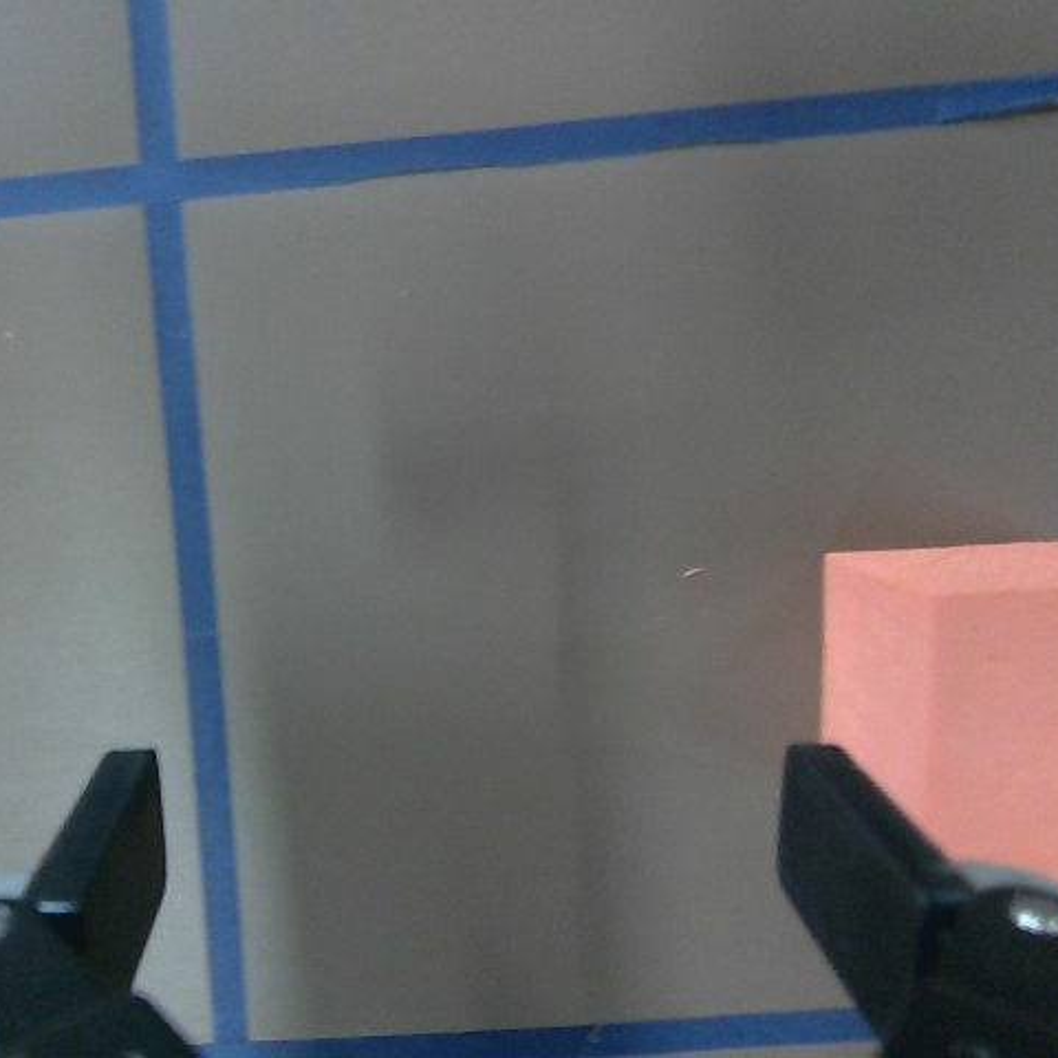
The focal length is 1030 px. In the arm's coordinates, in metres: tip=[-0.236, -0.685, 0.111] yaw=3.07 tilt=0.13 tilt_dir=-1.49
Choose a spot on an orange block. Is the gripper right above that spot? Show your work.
Orange block: pixel (953, 644)
Going straight down, the gripper lands at: (457, 638)
Gap right in the picture ≈ 0.100 m
Gap up in the picture ≈ 0.009 m
Picture right, in the arm's axes = (cos(yaw), sin(yaw)) = (cos(3.07), sin(3.07)) = (-0.997, 0.072)
Picture up, in the arm's axes = (-sin(yaw), cos(yaw)) = (-0.072, -0.997)
Move = gap right · picture right + gap up · picture up = 0.100 · (-0.997, 0.072) + 0.009 · (-0.072, -0.997) = (-0.100, -0.002) m
Target = tip + move = (-0.236, -0.685) + (-0.100, -0.002) = (-0.336, -0.687) m
Distance to move = √((-0.100)² + (-0.002)²) = 0.100 m
Lined up (within 0.02 m)? 0.100 ≥ 0.02, so no
